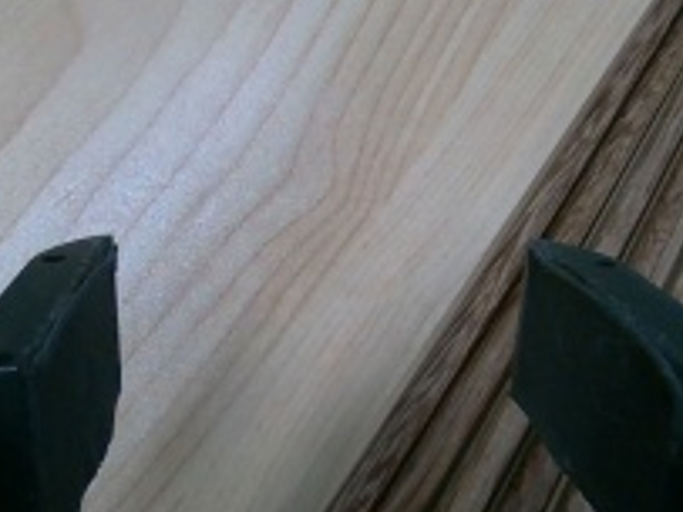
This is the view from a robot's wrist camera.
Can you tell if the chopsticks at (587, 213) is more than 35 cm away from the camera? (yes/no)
No
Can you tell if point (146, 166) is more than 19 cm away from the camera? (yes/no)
No
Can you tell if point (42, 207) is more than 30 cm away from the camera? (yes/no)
No
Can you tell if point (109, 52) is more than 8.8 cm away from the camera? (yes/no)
Yes
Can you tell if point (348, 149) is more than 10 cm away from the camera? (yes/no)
Yes
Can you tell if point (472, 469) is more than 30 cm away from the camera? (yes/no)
No
